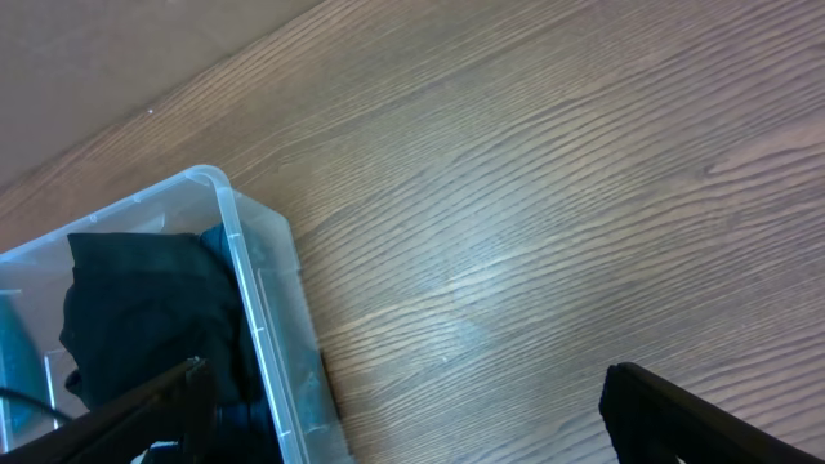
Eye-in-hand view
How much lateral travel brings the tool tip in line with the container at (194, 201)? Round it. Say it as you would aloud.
Twenty centimetres left
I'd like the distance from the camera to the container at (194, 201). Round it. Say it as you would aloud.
Thirty-nine centimetres
